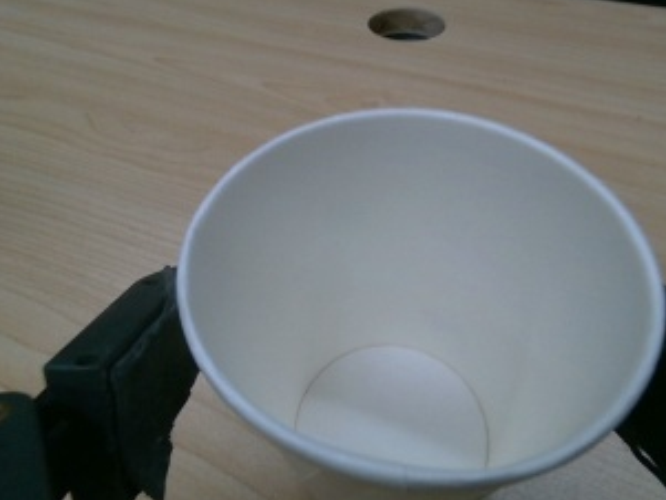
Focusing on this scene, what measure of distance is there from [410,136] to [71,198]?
6.91 inches

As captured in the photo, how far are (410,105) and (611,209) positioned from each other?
18.9 centimetres

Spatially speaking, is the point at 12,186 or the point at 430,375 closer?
the point at 430,375

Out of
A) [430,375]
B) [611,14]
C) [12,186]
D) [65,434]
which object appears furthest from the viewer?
[611,14]

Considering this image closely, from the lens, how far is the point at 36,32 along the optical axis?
0.323m

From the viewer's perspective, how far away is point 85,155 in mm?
230

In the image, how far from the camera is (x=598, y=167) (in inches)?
8.35

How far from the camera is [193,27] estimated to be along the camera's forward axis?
1.047 feet

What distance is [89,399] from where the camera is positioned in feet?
0.207

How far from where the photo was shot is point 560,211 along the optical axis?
8.2 centimetres

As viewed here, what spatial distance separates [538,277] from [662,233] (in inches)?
5.25

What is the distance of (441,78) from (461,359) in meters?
0.192

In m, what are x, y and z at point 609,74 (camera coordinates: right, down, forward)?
(0.155, -0.098, 0.264)

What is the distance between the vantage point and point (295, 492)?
12.8 cm

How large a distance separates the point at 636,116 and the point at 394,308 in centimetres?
19.7

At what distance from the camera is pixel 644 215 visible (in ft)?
0.627

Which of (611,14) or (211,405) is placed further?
(611,14)

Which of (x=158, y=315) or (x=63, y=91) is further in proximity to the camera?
(x=63, y=91)

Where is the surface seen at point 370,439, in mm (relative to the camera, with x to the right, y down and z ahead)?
(9, 46, 116)

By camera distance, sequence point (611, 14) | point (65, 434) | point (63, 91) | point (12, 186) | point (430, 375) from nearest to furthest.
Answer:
point (65, 434)
point (430, 375)
point (12, 186)
point (63, 91)
point (611, 14)

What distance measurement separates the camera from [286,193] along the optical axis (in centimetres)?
8.9

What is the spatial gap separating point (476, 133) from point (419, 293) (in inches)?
1.70

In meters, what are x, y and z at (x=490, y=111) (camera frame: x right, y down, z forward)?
(0.080, -0.070, 0.243)
